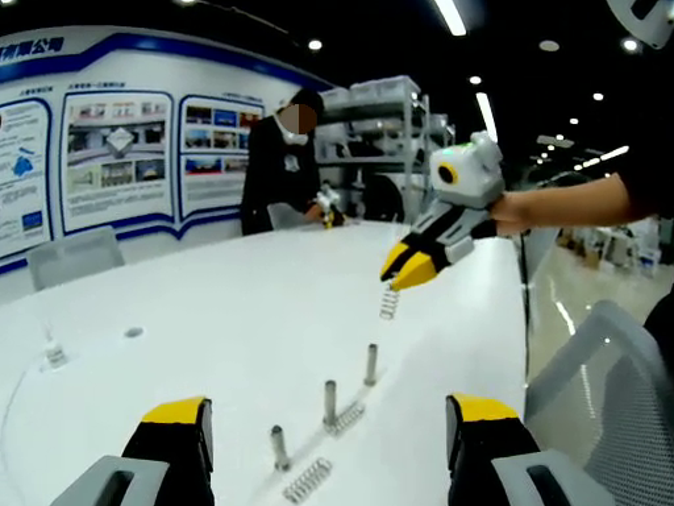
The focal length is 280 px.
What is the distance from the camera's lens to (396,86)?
2.14 meters

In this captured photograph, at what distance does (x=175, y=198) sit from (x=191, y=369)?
210.2 cm

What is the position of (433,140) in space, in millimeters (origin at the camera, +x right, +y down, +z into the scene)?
(1201, -1399, 3115)

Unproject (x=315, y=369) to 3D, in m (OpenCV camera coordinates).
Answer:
(-0.029, 0.160, 0.359)

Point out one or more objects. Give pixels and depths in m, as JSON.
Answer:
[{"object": "person", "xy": [290, 164], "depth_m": 1.499}]

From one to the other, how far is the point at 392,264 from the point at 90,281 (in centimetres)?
93.1

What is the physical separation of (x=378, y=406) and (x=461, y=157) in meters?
0.29

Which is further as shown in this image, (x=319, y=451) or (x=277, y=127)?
(x=277, y=127)

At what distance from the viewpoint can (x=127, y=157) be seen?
1.56m

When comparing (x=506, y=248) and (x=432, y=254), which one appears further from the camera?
(x=506, y=248)

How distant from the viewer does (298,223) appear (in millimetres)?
1579

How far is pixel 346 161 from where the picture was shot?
2.45 metres

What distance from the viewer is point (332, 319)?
0.50m

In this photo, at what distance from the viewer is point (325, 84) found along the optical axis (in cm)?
331.5

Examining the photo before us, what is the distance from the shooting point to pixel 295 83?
287.5 cm

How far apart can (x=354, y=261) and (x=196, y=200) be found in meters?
1.86

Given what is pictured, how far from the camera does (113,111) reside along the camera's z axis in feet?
4.46

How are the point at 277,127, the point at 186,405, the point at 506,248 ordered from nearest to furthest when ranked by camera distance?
the point at 186,405
the point at 506,248
the point at 277,127
